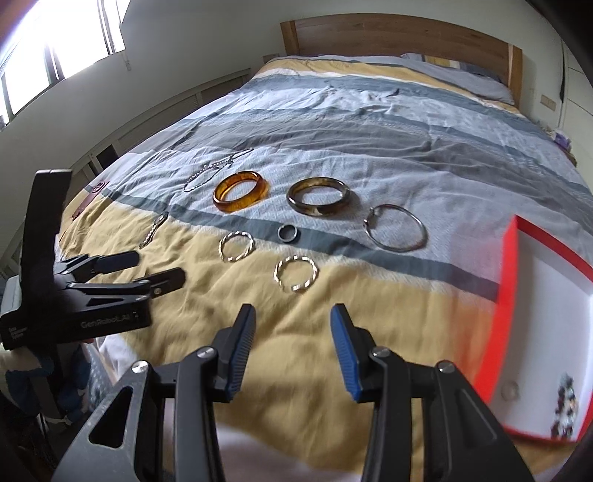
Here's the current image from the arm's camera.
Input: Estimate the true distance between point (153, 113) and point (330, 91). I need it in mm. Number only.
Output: 1195
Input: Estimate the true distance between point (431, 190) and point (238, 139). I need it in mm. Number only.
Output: 392
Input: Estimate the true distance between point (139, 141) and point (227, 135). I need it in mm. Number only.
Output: 1128
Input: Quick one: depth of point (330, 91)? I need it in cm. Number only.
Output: 66.4
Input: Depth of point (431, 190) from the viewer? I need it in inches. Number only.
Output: 10.0
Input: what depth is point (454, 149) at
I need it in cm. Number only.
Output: 32.0
